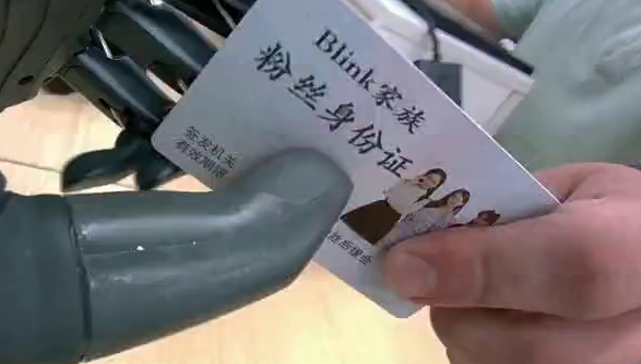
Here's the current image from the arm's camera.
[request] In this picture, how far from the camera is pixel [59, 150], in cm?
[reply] About 42.6 centimeters
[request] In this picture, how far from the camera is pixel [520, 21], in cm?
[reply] About 78.4 centimeters
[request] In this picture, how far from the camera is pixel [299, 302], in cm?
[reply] About 44.4 centimeters
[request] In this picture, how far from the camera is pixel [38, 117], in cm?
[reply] About 44.2 centimeters
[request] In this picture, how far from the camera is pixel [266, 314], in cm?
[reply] About 41.0 centimeters
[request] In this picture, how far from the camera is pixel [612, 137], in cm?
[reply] About 59.9 centimeters
